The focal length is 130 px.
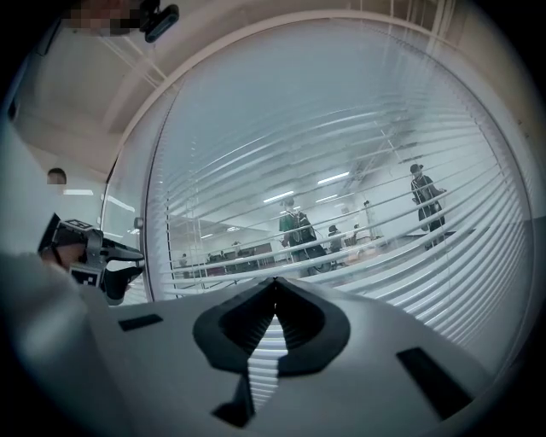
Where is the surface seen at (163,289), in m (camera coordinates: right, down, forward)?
(-0.261, 0.173, 0.226)

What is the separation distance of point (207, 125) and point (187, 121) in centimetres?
13.3

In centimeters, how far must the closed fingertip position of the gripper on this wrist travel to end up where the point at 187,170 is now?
29.2

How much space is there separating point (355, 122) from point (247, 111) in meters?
0.219

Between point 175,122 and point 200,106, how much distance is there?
12.1 cm

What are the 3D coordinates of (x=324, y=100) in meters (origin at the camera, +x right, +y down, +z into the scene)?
(0.097, -0.222, 0.186)

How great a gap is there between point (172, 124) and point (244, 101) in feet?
1.042

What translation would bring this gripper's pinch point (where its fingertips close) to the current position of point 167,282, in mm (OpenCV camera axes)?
(-235, 98, 120)

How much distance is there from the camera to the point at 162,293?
0.224m

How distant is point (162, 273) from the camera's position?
233 millimetres

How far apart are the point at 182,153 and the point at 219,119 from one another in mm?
130

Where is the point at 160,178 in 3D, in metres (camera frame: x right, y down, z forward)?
(-0.320, -0.108, 0.290)

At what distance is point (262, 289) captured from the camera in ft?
0.261

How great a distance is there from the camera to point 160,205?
0.891 feet

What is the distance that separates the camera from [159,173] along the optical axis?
0.296 meters

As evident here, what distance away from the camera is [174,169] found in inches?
10.77

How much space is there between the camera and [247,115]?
23.2 cm

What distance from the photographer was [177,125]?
32.5cm

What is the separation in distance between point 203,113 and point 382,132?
1.442 feet

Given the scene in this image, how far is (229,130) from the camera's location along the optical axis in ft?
0.784

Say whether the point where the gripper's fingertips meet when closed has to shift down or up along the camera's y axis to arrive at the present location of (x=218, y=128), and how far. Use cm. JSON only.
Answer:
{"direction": "up", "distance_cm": 25.7}
